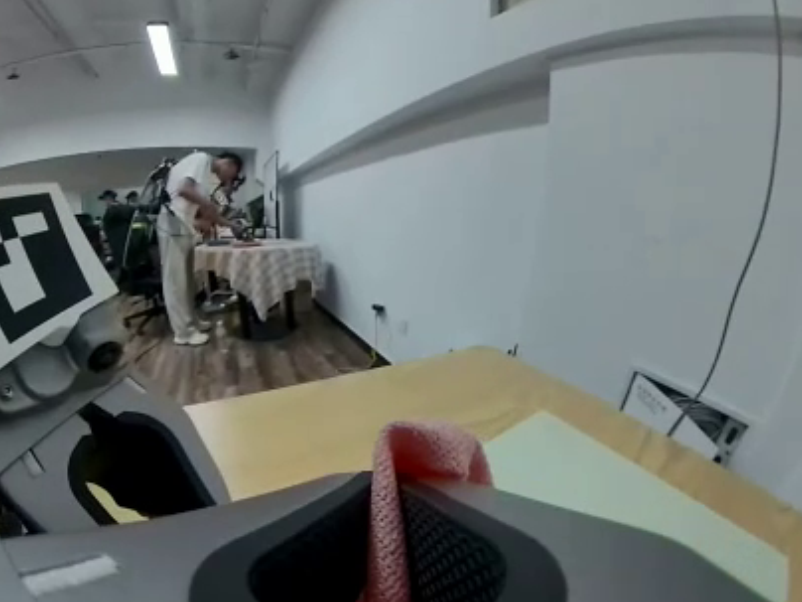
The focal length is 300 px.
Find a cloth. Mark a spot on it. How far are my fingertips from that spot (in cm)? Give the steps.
Where the fingertips would meet: at (368, 462), depth ≈ 10.7 cm
Cloth: at (270, 269), depth ≈ 196.4 cm
Forward = object depth - fingertip depth = 196.4 - 10.7 = 185.7 cm
Right of the fingertips ≈ -78.6 cm
Down from the fingertips ≈ -41.3 cm
Distance = √(forward² + right² + down²) = √(185.7² + (-78.6)² + (-41.3)²) = 205.8 cm
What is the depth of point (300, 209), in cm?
328.4
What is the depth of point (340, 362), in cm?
205.7
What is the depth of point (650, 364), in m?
0.560
